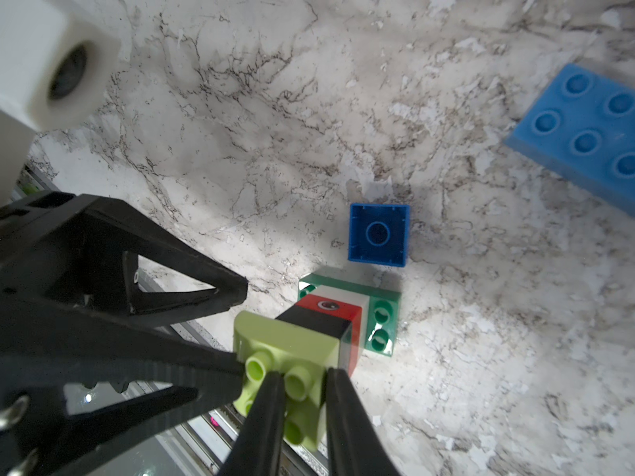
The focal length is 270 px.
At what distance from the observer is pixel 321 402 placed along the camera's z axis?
0.301 ft

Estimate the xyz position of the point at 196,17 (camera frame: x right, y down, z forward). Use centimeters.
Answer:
(-10.2, -17.2, 21.5)

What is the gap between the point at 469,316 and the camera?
160 mm

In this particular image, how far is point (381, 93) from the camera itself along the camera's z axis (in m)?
0.17

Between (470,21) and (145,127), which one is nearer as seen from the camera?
(470,21)

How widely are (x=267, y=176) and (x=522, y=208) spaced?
0.16m

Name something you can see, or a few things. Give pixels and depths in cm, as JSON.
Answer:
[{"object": "lime brick", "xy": [287, 342], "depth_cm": 9.7}]

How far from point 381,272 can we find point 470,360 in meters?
0.07

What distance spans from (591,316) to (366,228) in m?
0.12

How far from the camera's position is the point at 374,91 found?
0.17 m

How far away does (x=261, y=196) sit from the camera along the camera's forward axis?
0.677 feet

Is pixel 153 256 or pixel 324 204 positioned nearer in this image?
pixel 153 256

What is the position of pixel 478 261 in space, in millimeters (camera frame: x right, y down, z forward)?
(89, 12, 156)

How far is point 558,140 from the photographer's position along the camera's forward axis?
124 millimetres

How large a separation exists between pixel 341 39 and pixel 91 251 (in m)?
0.18

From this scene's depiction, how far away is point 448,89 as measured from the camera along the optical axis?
0.505ft

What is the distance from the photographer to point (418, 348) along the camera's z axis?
0.565 ft

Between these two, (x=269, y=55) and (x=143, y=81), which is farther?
(x=143, y=81)
